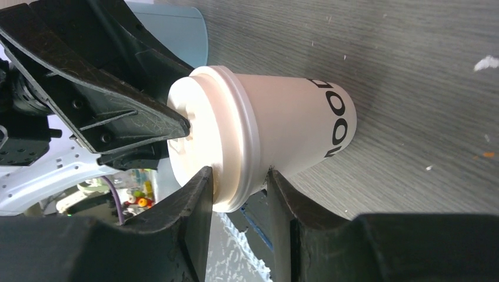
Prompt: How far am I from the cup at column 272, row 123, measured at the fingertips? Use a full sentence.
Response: The straight-line distance between the gripper tips and the cup at column 272, row 123 is 36 mm.

